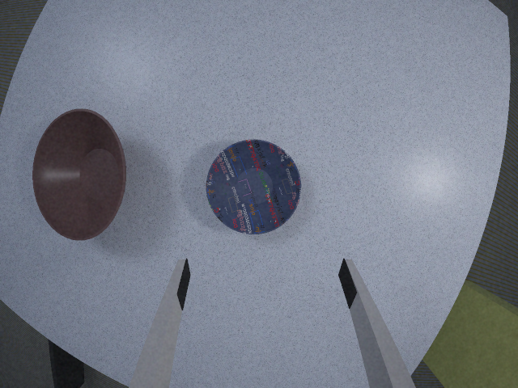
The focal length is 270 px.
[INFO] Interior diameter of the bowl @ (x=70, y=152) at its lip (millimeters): 160
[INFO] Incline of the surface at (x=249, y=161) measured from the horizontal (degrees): 39
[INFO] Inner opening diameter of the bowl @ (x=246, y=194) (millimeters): 106
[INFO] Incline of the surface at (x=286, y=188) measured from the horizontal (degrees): 41
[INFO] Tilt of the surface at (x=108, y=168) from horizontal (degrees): 0
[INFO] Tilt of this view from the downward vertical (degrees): 4
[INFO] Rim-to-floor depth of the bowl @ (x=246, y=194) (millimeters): 28
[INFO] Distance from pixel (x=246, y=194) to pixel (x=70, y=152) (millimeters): 264
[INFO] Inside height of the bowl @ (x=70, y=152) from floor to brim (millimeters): 60
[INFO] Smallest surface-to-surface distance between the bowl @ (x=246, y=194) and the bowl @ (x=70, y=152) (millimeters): 94
